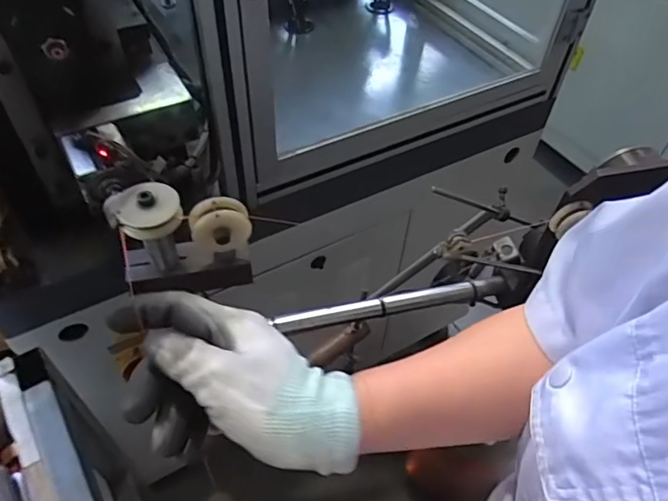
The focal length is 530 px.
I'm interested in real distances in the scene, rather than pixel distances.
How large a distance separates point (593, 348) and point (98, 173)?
44.1 centimetres

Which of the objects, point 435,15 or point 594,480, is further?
point 435,15

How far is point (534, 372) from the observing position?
0.346 meters

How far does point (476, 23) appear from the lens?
42.44 inches

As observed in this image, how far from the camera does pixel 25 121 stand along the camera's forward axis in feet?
1.910

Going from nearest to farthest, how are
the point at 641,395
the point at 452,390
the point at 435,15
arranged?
the point at 641,395
the point at 452,390
the point at 435,15

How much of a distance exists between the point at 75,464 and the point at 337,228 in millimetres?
510

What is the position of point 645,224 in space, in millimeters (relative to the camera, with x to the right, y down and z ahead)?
(181, -15, 301)

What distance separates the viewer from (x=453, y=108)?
820mm

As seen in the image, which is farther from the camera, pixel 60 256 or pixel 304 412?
pixel 60 256

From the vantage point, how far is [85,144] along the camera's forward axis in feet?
1.674

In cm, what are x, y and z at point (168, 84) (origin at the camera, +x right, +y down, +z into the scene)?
(-18.5, -18.5, 58.6)

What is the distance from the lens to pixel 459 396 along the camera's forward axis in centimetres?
33.8

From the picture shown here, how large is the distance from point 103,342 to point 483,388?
591 millimetres

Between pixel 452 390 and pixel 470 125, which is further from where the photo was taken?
pixel 470 125

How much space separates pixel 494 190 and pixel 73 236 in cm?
107.3

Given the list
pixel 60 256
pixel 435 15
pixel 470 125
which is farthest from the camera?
pixel 435 15

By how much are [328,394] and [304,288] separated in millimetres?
629

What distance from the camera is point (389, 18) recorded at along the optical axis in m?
1.189

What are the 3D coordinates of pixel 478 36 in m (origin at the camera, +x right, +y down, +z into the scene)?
(0.294, -0.435, 1.053)

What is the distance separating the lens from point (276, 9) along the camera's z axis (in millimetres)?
1086

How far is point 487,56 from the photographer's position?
40.19 inches

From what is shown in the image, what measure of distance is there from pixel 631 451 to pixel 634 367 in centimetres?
3.8
